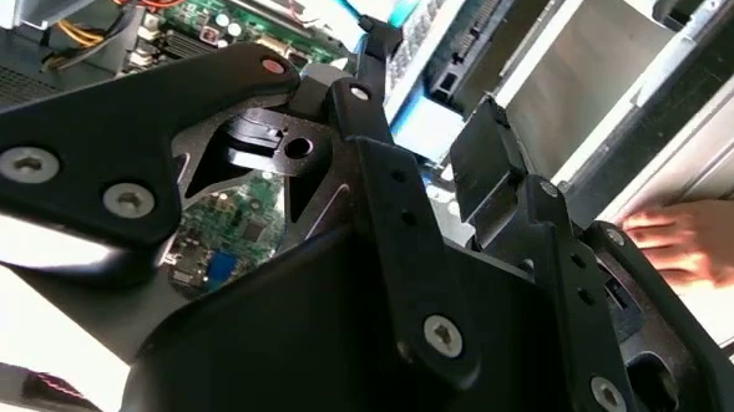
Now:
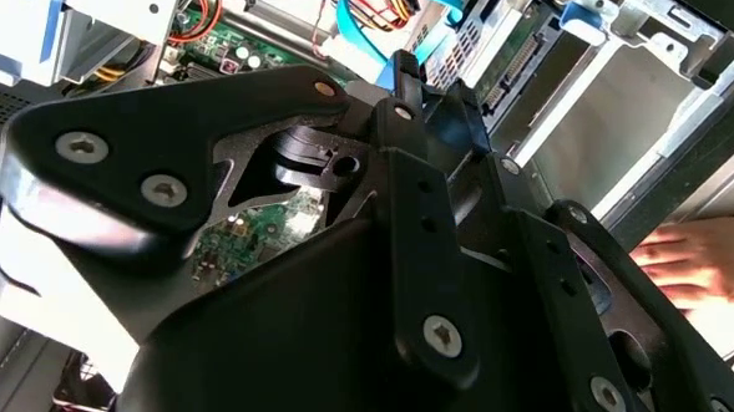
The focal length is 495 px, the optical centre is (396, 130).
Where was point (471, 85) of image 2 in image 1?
[441, 34]
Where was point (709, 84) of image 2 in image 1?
[680, 25]
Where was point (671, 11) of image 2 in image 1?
out of view
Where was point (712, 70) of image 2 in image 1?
[683, 11]
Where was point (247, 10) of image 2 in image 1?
out of view
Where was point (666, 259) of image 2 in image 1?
[654, 243]
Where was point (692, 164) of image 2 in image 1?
[665, 112]
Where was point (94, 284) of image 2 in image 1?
on the gripper
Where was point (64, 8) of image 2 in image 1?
out of view
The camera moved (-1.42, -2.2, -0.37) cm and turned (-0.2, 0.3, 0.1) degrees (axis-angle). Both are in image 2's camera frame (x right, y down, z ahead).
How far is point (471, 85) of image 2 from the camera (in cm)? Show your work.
Match in image 1: (441, 34)
Lens distortion: small
Corrected for the turn = (441, 34) rotated by (0.2, -0.3, -0.1) degrees = (438, 32)
Disparity in y = 32 - 85 = -53 px
Pixels from centre = 32 - 130 = -98 px
Depth = (focal length × move down - pixels from centre × move ahead) / disparity = (495 × (-2.2) - (-98) × (-0.37)) / (-53) = (-1089 - 36.26) / (-53) = -1125.26 / (-53) = 21.2 cm
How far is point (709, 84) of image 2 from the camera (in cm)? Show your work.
Match in image 1: (680, 25)
Lens distortion: small
Corrected for the turn = (680, 25) rotated by (0.2, -0.3, -0.1) degrees = (677, 23)
Disparity in y = 23 - 84 = -61 px
Pixels from centre = 23 - 130 = -107 px
Depth = (focal length × move down - pixels from centre × move ahead) / disparity = (495 × (-2.2) - (-107) × (-0.37)) / (-61) = (-1089 - 39.59) / (-61) = -1128.59 / (-61) = 18.5 cm
